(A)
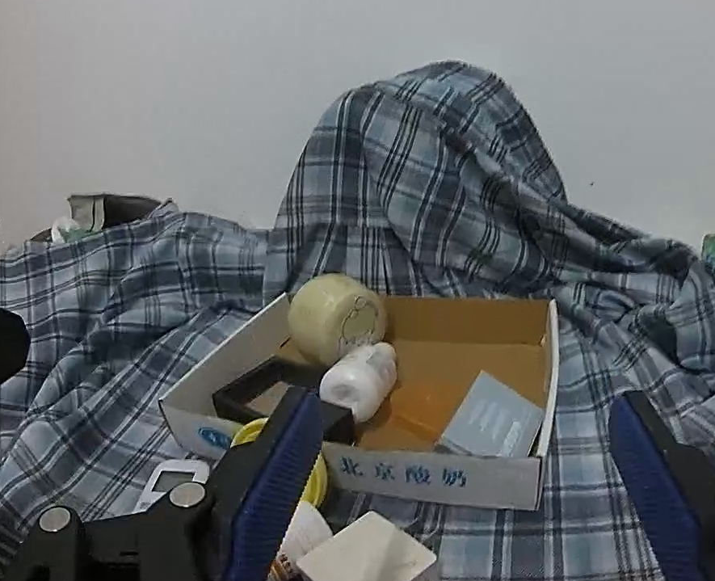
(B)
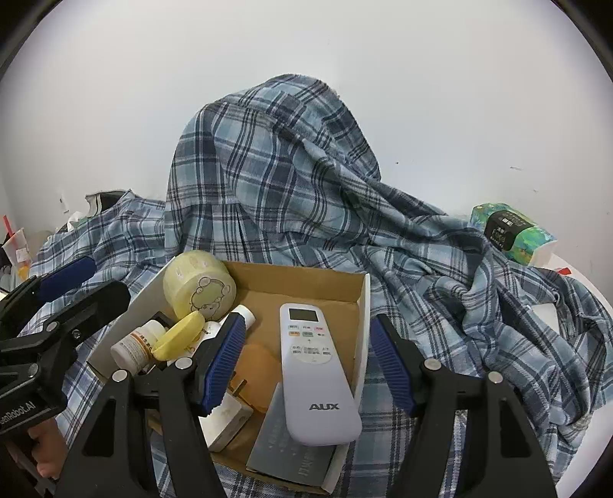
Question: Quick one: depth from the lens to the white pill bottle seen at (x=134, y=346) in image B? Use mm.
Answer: 149

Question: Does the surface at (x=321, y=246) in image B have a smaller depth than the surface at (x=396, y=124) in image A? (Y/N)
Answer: Y

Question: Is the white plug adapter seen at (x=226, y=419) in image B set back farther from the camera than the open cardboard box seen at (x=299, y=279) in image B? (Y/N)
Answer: N

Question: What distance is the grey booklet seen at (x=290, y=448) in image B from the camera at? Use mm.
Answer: 104

